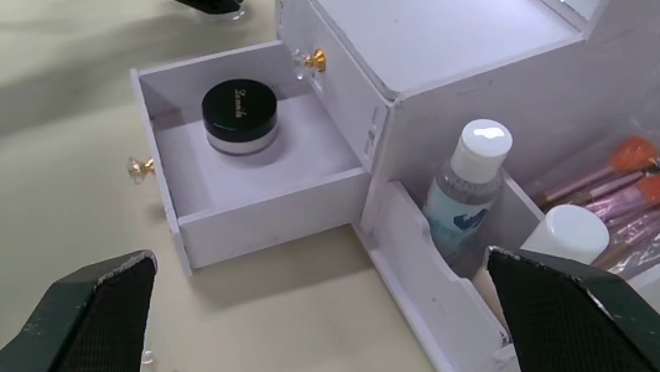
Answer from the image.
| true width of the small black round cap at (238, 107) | 2.0 inches |
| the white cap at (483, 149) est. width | 0.8 inches |
